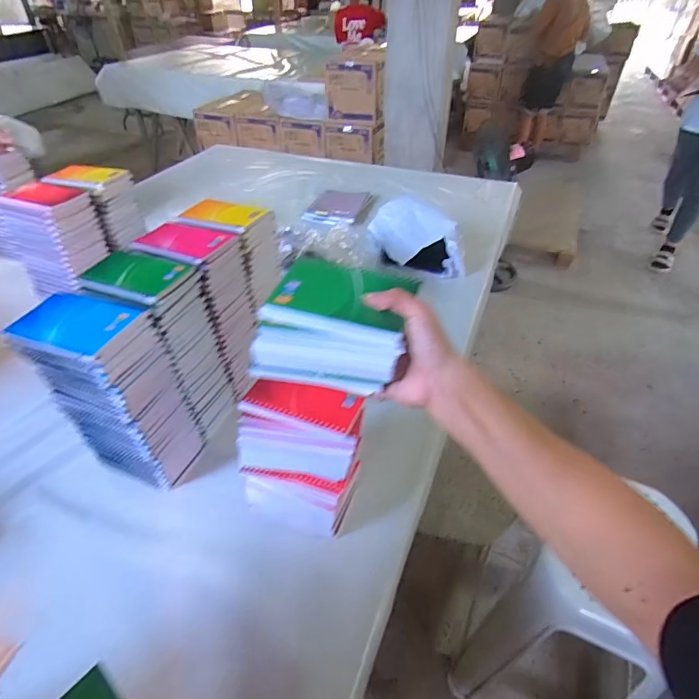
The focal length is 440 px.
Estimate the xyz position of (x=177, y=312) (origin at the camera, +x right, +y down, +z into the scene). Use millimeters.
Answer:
(-228, -48, 583)

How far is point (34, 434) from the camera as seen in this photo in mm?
730

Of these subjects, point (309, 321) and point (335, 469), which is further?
point (335, 469)

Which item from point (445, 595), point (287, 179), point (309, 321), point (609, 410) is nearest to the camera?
point (309, 321)

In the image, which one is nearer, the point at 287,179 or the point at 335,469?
the point at 335,469

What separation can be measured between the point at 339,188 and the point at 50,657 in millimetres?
1348

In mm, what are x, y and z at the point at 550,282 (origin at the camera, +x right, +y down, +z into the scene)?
(1032, -343, 2253)

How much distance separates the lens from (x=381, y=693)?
1091 millimetres

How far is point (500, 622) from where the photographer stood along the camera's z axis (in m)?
1.016

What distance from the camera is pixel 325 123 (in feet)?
7.372

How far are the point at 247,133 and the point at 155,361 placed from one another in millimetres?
2199

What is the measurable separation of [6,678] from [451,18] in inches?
85.58

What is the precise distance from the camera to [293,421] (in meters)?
0.487

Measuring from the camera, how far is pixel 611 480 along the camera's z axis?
0.305 metres

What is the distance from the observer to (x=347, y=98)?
7.026 feet

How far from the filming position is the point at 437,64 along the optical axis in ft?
5.819

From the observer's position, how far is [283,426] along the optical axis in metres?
0.490

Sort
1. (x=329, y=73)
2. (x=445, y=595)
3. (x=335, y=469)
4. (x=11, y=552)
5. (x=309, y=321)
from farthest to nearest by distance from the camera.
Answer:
1. (x=329, y=73)
2. (x=445, y=595)
3. (x=11, y=552)
4. (x=335, y=469)
5. (x=309, y=321)

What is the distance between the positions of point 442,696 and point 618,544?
1082mm

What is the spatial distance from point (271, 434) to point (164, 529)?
239 millimetres

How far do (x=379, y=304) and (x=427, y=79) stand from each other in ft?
5.914

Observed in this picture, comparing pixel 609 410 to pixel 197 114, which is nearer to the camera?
pixel 609 410

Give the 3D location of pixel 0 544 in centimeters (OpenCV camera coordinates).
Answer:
(-46.5, 25.9, 58.6)
